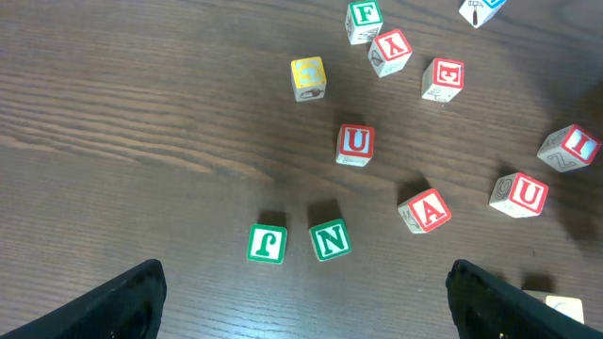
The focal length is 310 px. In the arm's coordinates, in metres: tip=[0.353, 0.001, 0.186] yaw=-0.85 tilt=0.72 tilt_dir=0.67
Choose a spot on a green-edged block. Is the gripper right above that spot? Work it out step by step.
Green-edged block: at (332, 244)
Going straight down, the gripper lands at: (293, 261)
Offset right in the picture ≈ 0.032 m
Offset up in the picture ≈ 0.016 m
Picture right, in the arm's axes = (cos(yaw), sin(yaw)) = (cos(-0.85), sin(-0.85)) = (0.660, -0.751)
Picture up, in the arm's axes = (-sin(yaw), cos(yaw)) = (0.751, 0.660)
Move = offset right · picture right + offset up · picture up = 0.032 · (0.660, -0.751) + 0.016 · (0.751, 0.660) = (0.033, -0.013) m
Goal = tip + move = (0.353, 0.001) + (0.033, -0.013) = (0.386, -0.012) m
Length of the move = √(0.033² + (-0.013)²) = 0.035 m
Lined up (within 0.02 m)? 0.035 ≥ 0.02, so no
